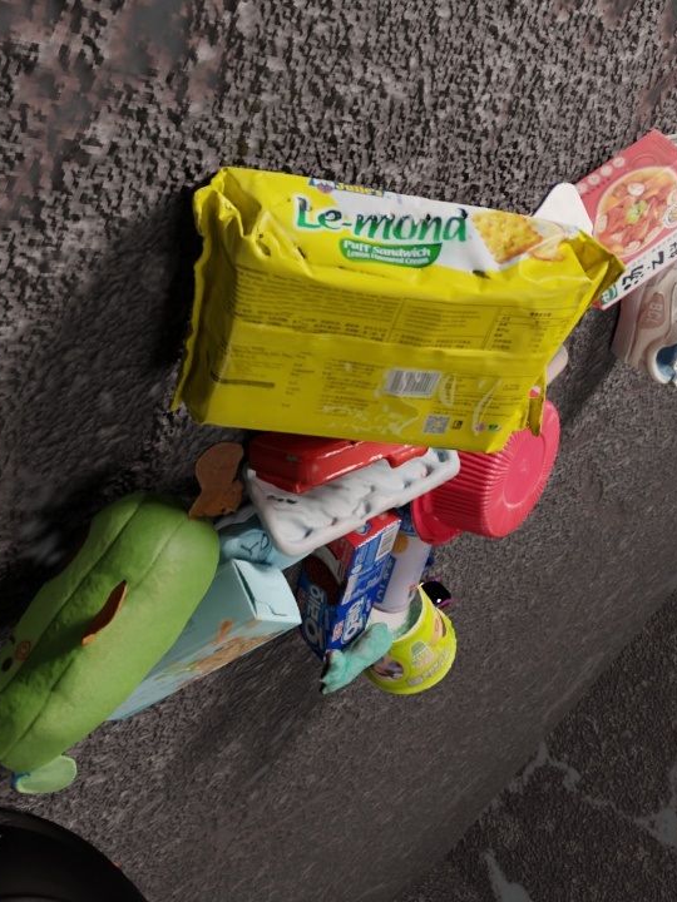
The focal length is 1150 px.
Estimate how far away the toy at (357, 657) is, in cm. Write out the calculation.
Opposite edges: (320, 682), (393, 633)
True size ≈ 8.6 cm
Size in the image = √((393 − 320)² + (682 − 633)²) = 88 px
Distance = focal length × true size ÷ size in the image = 1150 × 8.6 ÷ 88 = 112.4 cm
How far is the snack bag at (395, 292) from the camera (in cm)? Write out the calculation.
Opposite edges: (194, 221), (622, 273)
True size ≈ 25.1 cm
Size in the image = √((622 − 194)² + (273 − 221)²) = 431 px
Distance = focal length × true size ÷ size in the image = 1150 × 25.1 ÷ 431 = 67.0 cm
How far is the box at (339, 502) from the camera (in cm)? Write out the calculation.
Opposite edges: (247, 450), (459, 468)
True size ≈ 16.4 cm
Size in the image = √((459 − 247)² + (468 − 450)²) = 213 px
Distance = focal length × true size ÷ size in the image = 1150 × 16.4 ÷ 213 = 88.5 cm
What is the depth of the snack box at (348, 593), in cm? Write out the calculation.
Opposite edges: (392, 511), (318, 657)
True size ≈ 15.3 cm
Size in the image = √((392 − 318)² + (657 − 511)²) = 164 px
Distance = focal length × true size ÷ size in the image = 1150 × 15.3 ÷ 164 = 107.3 cm
